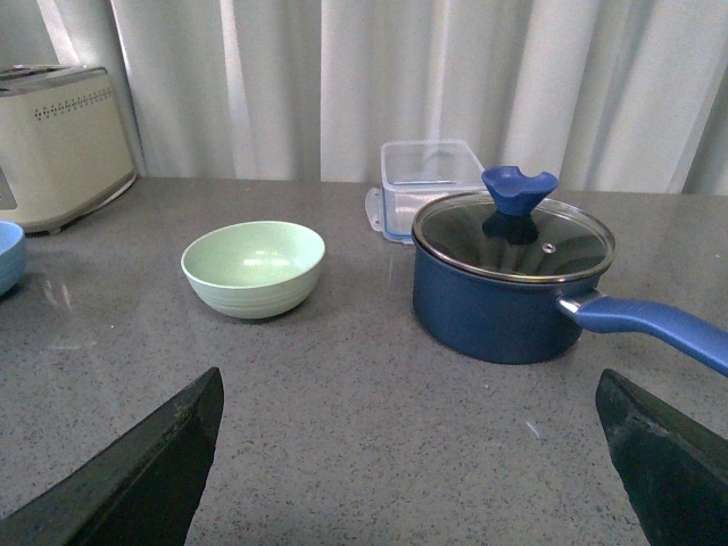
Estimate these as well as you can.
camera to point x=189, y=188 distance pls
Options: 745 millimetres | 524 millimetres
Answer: 745 millimetres
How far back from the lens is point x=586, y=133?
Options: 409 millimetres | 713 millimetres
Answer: 713 millimetres
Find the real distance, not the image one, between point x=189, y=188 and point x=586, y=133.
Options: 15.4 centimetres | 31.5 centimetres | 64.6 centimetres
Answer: 64.6 centimetres
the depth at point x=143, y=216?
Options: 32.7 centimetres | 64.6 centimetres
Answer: 64.6 centimetres
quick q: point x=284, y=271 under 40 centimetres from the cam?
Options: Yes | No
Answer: No
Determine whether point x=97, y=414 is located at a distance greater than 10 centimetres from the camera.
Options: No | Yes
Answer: Yes
